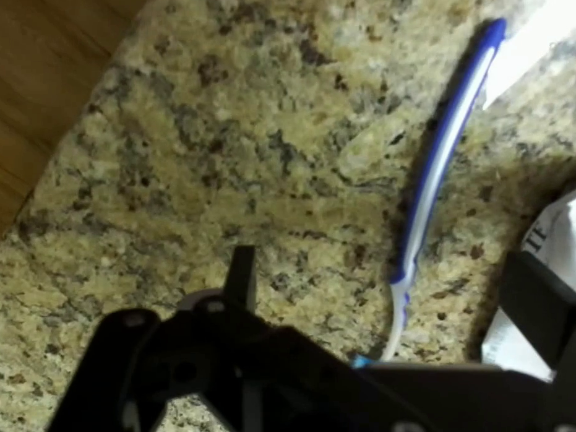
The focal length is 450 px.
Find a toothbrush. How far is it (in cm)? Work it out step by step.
Location: (457, 112)
Opposite edges: (392, 310), (491, 22)
Apparent size = sqrt((491 - 392)^2 + (310 - 22)^2) = 305 px
Physical size ≈ 12.8 cm
Distance from the camera = focal length * physical size / apparent size = 450 * 12.8 / 305 = 18.9 cm
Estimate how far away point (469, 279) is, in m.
0.213
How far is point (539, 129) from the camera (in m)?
0.181
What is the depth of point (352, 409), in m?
0.073
